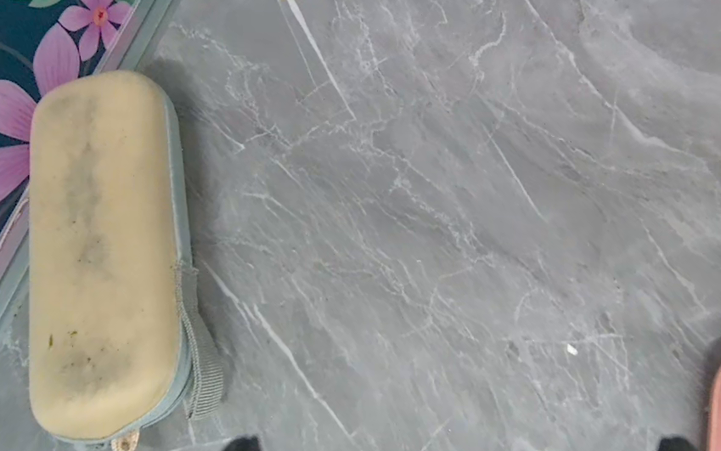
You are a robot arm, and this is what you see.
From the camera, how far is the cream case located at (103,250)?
31 cm
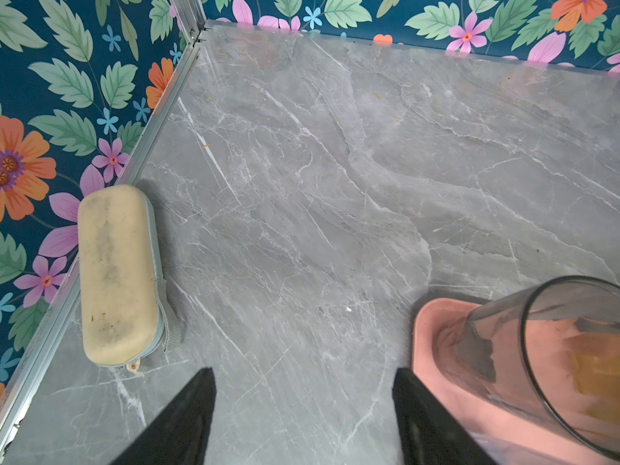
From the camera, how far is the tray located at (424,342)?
27 cm
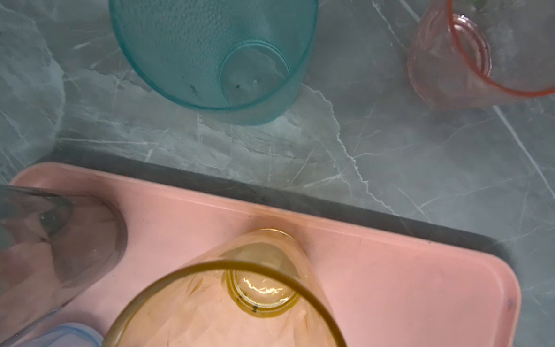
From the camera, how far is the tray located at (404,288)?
23 cm
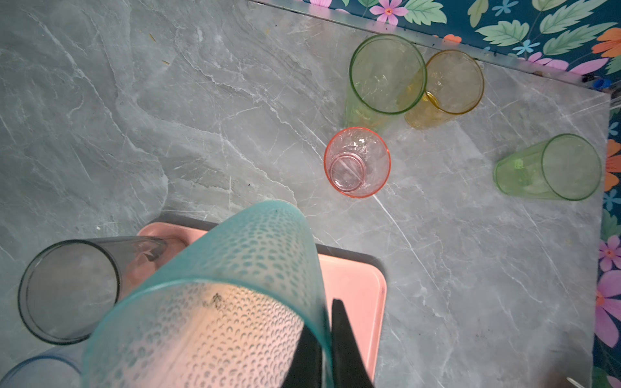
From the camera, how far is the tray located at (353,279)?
34 cm
